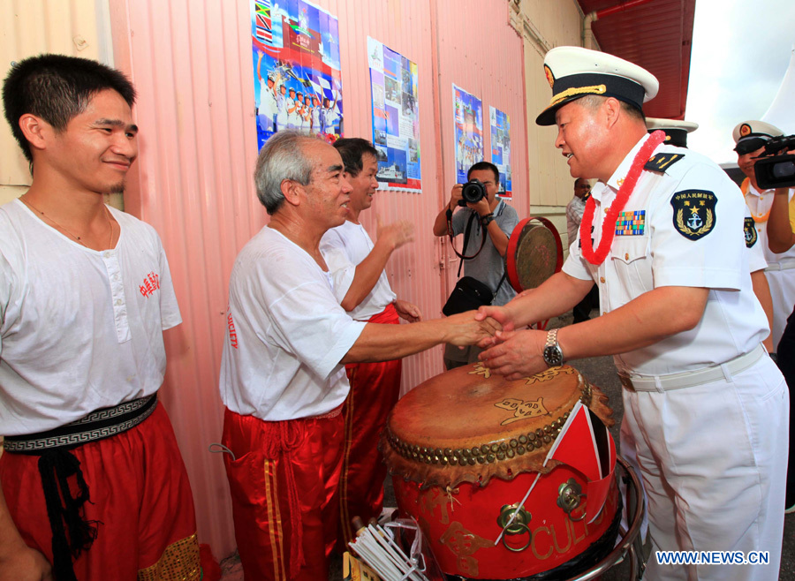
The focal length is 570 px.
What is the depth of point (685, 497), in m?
1.421
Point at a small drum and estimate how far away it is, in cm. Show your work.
Location: (495, 471)
Edge pixels: (415, 388), (586, 568)
Size in the image = √((586 − 415)² + (568 − 388)²) = 248 px
Physical size ≈ 58.0 cm
Depth = focal length × physical size ÷ size in the image = 570 × 58.0 ÷ 248 = 133.3 cm
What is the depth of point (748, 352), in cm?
139.3
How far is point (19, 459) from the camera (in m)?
1.245
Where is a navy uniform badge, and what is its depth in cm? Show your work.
Location: (693, 213)
Edge pixels: (693, 190), (694, 239)
Size in the image = √((694 − 693)² + (239 − 190)²) = 49 px
Physical size ≈ 11.4 cm
Depth = focal length × physical size ÷ size in the image = 570 × 11.4 ÷ 49 = 132.6 cm
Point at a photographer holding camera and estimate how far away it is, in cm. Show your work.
Location: (474, 234)
Edge pixels: (474, 361), (481, 162)
Size in the image = √((481 − 474)² + (361 − 162)²) = 199 px
Physical size ≈ 105.2 cm
Depth = focal length × physical size ÷ size in the image = 570 × 105.2 ÷ 199 = 301.3 cm
